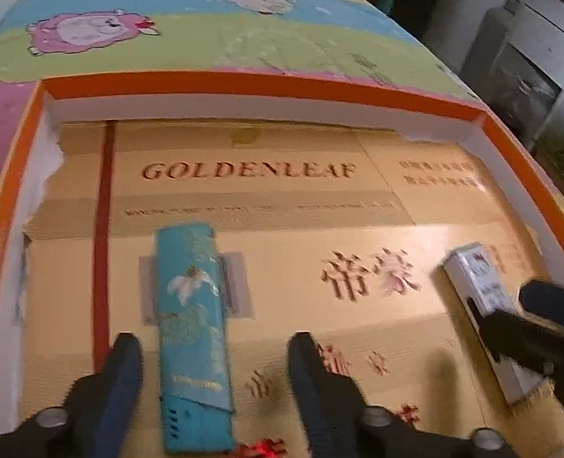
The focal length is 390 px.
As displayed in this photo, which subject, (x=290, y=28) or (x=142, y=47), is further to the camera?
(x=290, y=28)

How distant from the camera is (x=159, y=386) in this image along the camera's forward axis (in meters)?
0.12

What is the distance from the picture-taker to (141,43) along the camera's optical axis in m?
0.27

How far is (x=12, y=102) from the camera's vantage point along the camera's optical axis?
19.5 cm

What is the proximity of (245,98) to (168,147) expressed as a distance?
2.05 inches

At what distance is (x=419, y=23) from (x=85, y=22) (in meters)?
2.15

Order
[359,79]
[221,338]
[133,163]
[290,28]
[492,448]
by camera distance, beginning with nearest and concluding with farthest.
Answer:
[492,448] → [221,338] → [133,163] → [359,79] → [290,28]

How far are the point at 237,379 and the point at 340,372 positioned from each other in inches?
1.54

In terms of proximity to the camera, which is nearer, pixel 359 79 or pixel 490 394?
pixel 490 394

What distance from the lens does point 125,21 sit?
11.81 inches

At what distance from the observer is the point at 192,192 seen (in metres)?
0.17

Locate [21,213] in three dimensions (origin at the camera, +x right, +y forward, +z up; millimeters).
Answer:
(-104, 132, 7)

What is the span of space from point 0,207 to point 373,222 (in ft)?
0.54

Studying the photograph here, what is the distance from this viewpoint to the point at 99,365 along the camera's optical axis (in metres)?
0.11

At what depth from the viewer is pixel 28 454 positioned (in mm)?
52

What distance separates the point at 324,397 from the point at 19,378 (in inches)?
3.90

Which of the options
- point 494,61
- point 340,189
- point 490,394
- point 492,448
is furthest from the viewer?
point 494,61

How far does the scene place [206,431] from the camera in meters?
0.10

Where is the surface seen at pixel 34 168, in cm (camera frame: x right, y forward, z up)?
(-11.1, 15.0, 2.9)

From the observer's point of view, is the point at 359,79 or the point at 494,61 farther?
the point at 494,61

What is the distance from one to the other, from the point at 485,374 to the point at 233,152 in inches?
6.56

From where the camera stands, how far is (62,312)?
0.12m

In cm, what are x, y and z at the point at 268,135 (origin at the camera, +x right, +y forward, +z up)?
(-0.7, 21.7, 5.3)
